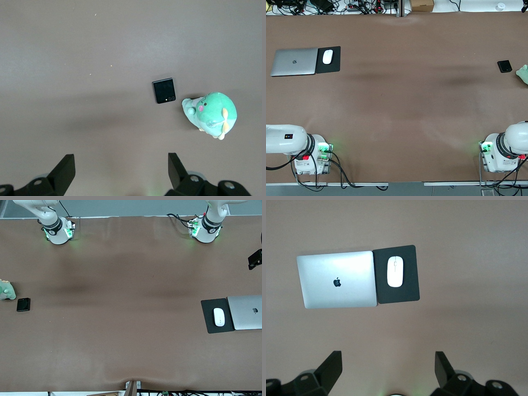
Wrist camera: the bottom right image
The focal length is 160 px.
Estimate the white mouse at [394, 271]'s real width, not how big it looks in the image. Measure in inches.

2.4 inches

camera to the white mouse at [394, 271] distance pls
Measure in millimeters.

Depth: 581 millimeters.

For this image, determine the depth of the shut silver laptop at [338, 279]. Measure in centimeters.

I'd estimate 61.1 centimeters.

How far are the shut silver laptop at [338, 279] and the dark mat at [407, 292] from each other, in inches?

Just about 10.7 inches.

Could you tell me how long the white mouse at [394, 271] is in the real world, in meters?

0.112 meters.

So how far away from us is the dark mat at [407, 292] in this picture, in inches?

Approximately 24.0 inches.

